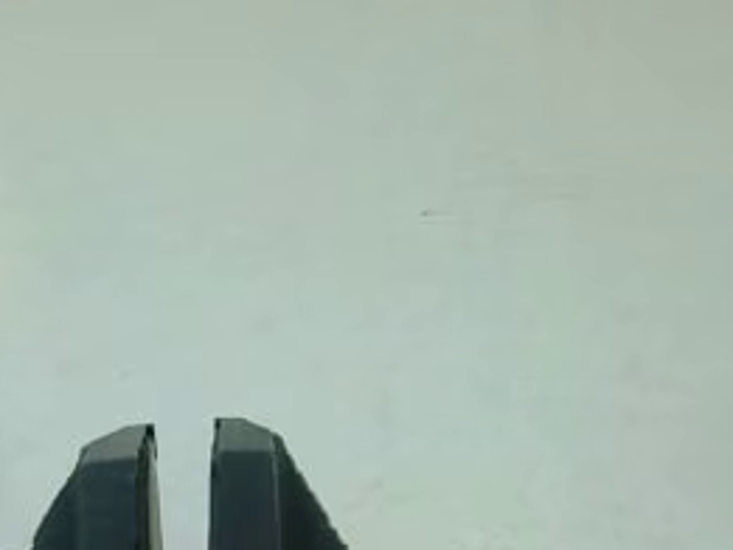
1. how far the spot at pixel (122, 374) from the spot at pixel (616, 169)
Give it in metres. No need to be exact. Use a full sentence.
The straight-line distance between the spot at pixel (122, 374) and the spot at pixel (616, 169) is 0.16 m.
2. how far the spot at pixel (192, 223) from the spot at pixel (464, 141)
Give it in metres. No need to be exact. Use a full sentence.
The straight-line distance between the spot at pixel (192, 223) and the spot at pixel (464, 141) is 0.10 m.
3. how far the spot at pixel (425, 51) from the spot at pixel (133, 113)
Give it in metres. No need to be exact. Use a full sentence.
The straight-line distance between the spot at pixel (425, 51) and the spot at pixel (133, 113) is 0.13 m.
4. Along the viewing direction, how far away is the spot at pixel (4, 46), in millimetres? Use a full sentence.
The spot at pixel (4, 46) lies at roughly 505 mm from the camera.
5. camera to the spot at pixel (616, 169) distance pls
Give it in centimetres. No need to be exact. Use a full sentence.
From where the picture was taken, the spot at pixel (616, 169) is about 28 cm away.
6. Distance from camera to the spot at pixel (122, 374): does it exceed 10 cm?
yes
